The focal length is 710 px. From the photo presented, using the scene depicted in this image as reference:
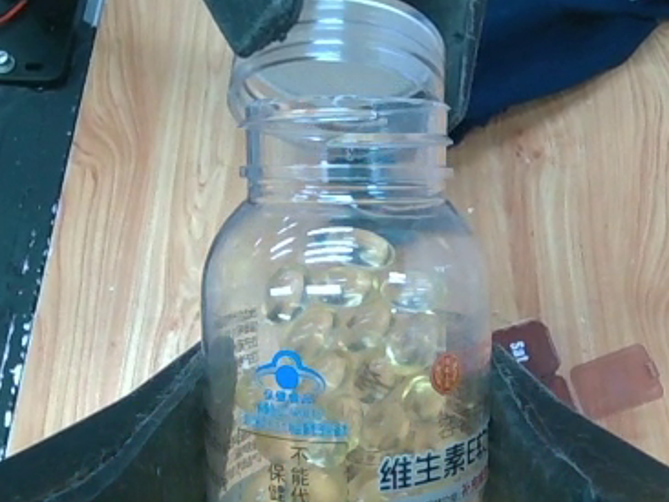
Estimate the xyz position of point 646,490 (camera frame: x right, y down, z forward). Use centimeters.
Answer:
(3.3, 2.5, 7.2)

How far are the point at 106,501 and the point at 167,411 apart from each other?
0.025 metres

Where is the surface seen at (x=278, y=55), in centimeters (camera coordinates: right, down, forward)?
(-0.9, -3.2, 11.7)

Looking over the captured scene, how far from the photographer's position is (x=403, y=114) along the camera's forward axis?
0.111m

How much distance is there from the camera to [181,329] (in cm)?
38.0

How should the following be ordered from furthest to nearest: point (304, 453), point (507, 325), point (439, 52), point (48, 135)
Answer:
point (48, 135) → point (507, 325) → point (439, 52) → point (304, 453)

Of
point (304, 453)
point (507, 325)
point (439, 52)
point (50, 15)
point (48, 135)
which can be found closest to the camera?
point (304, 453)

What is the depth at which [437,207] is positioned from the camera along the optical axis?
0.113 metres

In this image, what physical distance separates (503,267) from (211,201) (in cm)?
17.1

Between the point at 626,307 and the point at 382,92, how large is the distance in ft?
1.027

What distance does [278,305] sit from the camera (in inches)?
4.08

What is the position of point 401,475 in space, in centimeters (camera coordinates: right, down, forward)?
(1.0, 3.3, 10.3)

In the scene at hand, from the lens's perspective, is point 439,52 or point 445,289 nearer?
point 445,289

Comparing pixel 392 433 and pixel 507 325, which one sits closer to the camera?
pixel 392 433

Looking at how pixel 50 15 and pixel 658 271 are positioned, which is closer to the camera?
pixel 658 271

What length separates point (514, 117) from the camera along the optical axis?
440 mm

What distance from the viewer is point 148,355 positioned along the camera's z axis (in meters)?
0.374

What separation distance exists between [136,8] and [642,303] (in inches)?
14.58

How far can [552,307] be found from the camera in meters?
0.383

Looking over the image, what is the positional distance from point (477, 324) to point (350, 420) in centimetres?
2.6

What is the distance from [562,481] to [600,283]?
0.335 m

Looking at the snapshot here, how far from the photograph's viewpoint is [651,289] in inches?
15.21

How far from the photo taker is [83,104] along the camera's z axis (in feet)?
1.467
